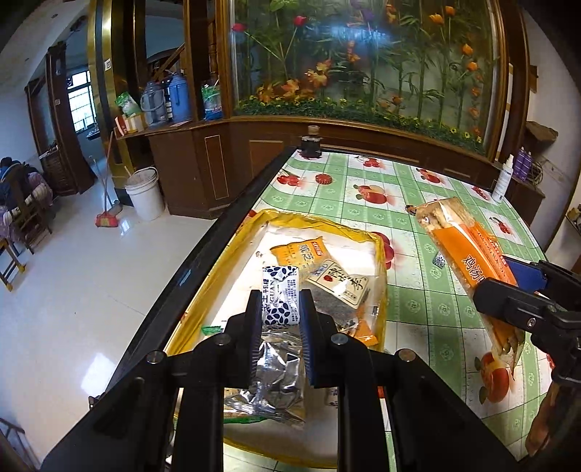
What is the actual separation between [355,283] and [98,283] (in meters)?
1.679

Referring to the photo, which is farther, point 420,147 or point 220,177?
point 220,177

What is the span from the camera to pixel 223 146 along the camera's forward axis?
1.381m

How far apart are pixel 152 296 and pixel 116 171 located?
4.613ft

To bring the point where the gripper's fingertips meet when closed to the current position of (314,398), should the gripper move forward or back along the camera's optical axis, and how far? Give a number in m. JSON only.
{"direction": "forward", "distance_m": 0.044}

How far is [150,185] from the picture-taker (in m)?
1.553

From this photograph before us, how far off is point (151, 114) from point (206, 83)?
1.435ft

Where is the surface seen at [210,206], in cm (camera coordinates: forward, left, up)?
(160.8, 51.3, 23.5)

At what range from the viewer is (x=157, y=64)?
1320mm

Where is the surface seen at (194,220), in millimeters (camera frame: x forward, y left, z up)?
(1670, 671, 139)

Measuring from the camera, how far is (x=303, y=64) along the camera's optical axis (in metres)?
1.004

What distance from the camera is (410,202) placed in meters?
0.439

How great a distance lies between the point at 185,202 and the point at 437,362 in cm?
174.7

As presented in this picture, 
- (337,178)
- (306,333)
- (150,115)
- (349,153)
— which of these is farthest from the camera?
(150,115)

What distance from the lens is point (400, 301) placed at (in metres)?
0.256

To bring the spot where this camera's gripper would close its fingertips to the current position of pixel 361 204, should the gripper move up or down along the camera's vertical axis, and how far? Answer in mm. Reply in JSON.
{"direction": "up", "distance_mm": 103}

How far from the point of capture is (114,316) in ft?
3.283

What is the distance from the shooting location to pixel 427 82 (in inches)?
34.23

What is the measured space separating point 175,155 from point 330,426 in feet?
5.295

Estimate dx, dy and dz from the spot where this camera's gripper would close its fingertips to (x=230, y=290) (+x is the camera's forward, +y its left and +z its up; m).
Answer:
(0.145, 0.062, -0.031)

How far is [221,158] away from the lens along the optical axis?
143.2 cm

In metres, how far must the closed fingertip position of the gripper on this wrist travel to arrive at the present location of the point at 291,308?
0.022

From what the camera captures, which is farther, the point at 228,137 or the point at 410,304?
the point at 228,137

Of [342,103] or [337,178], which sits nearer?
[337,178]

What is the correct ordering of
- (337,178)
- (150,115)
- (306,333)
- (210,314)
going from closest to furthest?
(306,333) → (210,314) → (337,178) → (150,115)

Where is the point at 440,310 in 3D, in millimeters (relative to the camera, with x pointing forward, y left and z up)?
(236, -220, -99)

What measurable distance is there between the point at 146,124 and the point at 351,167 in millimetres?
1584
